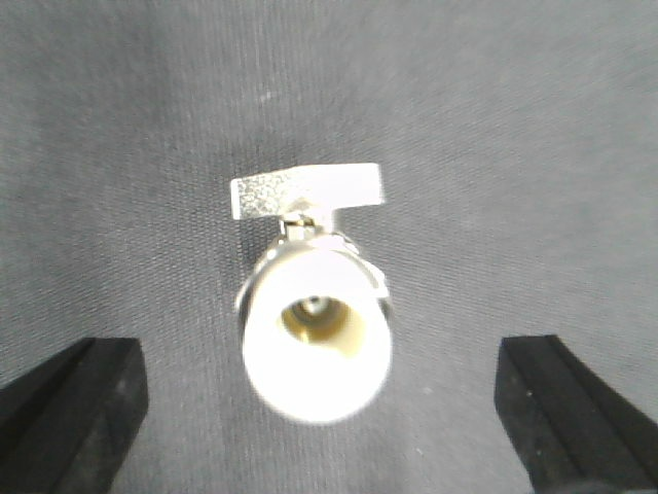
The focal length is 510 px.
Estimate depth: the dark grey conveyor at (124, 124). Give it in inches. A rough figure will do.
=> 8
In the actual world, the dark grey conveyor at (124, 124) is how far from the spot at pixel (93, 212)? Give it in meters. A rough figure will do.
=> 0.04
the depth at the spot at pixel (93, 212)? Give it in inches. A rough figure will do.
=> 8
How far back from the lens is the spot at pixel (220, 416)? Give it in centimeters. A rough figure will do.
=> 21
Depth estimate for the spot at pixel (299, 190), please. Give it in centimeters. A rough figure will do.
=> 18
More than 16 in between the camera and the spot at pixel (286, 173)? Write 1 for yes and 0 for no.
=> 0
